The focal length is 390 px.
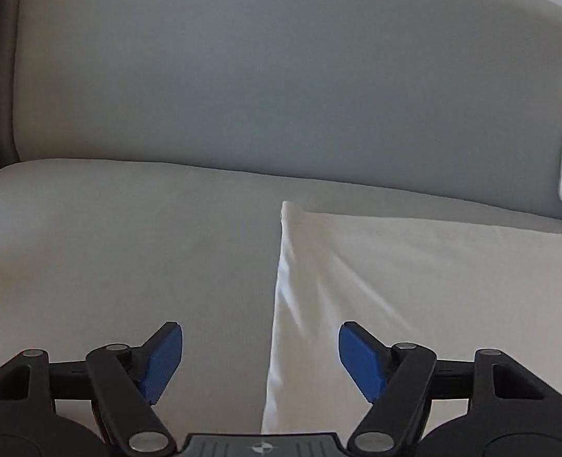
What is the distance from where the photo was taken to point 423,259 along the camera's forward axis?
32.3 cm

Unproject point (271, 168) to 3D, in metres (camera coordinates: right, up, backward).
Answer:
(-0.011, 0.067, -0.428)

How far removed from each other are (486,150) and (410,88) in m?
0.108

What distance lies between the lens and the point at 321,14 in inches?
14.39

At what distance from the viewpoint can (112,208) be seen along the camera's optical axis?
1.180 ft

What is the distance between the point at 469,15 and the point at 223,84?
287 mm

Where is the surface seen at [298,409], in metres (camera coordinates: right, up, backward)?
(0.012, -0.114, -0.225)

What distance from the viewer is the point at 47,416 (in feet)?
0.193

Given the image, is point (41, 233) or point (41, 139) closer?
point (41, 233)

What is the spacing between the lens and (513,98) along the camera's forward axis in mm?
352

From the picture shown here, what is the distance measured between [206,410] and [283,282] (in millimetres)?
118

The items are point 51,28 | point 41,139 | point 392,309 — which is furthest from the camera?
point 41,139

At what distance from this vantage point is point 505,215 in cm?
37.7

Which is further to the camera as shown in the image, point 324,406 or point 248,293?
point 248,293

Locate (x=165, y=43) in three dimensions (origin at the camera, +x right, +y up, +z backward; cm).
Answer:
(-13.3, 21.8, -40.0)

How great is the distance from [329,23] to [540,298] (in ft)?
1.131

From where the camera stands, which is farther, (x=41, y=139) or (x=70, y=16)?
(x=41, y=139)

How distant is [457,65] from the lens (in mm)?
355

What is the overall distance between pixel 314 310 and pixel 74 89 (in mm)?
417

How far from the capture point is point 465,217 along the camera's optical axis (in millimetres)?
370

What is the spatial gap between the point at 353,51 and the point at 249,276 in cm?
25.6

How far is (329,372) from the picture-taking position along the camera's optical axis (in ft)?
0.807

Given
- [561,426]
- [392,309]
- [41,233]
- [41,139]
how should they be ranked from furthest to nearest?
[41,139] → [41,233] → [392,309] → [561,426]
